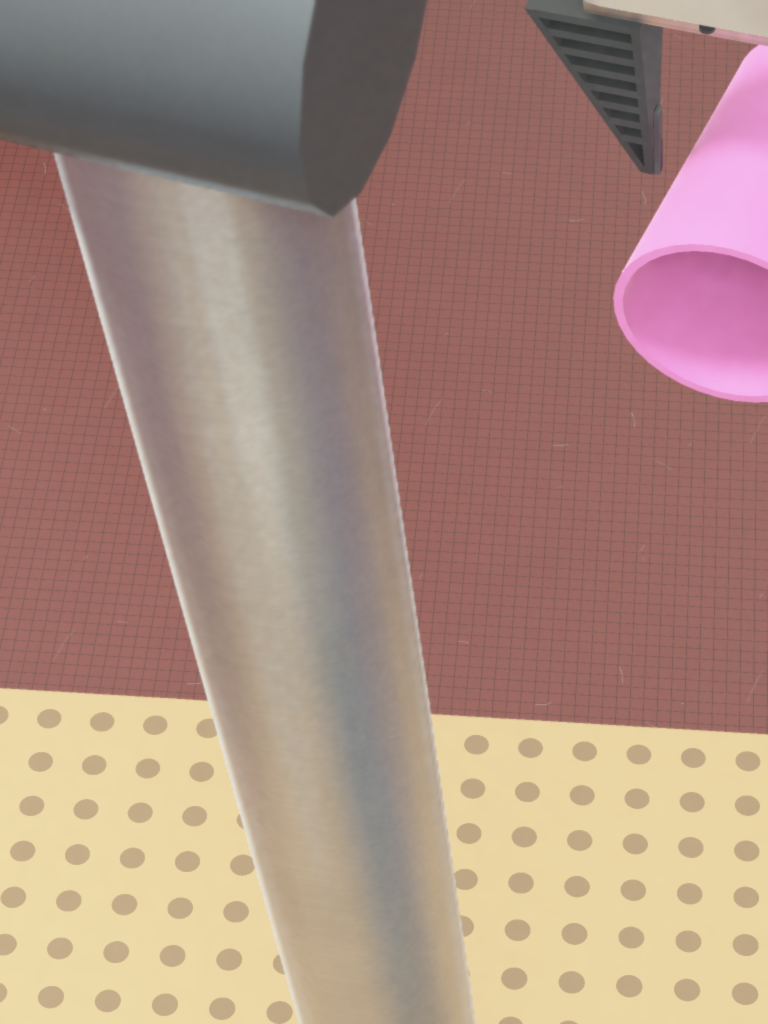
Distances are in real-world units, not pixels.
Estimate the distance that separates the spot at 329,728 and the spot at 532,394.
198.0 centimetres
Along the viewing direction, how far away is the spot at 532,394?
250.5 centimetres
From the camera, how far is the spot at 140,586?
237.7 centimetres
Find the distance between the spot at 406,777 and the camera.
56.5 centimetres
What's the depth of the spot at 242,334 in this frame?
42.8 centimetres
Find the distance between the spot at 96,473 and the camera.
245.5 centimetres
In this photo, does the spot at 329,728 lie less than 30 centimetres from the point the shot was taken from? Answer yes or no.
no
